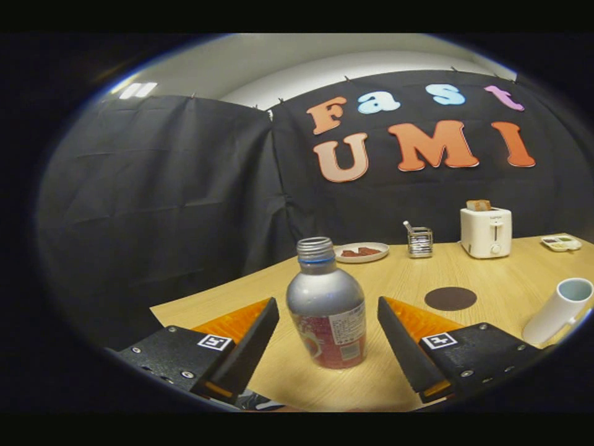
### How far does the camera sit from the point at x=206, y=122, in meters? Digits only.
1.031

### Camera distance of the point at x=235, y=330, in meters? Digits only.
0.096

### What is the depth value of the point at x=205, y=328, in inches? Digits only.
3.7

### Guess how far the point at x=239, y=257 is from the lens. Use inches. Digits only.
45.4

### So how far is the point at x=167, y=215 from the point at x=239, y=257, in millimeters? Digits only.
505

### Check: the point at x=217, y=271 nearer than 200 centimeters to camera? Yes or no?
yes

